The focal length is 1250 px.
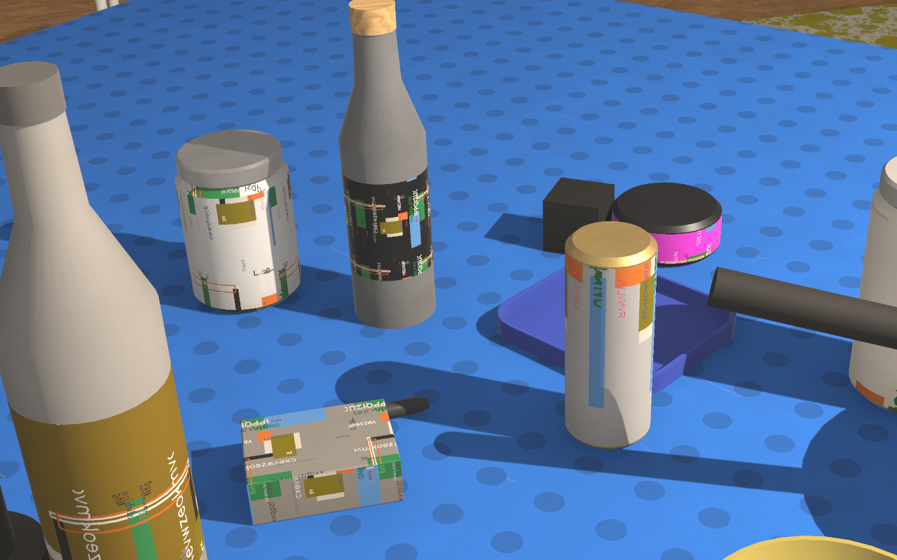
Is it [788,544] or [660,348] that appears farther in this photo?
[660,348]

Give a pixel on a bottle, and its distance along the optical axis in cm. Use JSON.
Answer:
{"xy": [385, 180], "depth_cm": 84.4}

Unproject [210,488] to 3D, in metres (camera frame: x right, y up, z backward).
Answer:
(-0.143, -0.126, -0.754)

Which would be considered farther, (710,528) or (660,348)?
(660,348)

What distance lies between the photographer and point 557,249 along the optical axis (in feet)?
3.24

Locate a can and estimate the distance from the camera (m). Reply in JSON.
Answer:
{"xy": [609, 332], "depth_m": 0.723}

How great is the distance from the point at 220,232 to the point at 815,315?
0.43 metres

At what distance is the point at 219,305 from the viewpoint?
92.6 centimetres

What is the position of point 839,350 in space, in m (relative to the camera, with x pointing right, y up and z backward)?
(0.265, -0.048, -0.852)

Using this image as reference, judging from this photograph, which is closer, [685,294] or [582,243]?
[582,243]

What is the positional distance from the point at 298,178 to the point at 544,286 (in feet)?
1.01

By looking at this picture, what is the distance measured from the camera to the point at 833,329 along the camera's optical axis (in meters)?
0.66

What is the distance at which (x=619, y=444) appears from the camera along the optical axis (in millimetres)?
763

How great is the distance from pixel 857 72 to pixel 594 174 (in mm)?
368

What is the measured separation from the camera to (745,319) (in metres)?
0.89

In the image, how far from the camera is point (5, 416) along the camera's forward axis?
2.722 feet

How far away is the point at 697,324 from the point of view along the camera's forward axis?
0.88m

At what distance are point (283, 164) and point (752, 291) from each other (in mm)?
394

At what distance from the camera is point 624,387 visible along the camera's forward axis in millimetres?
743
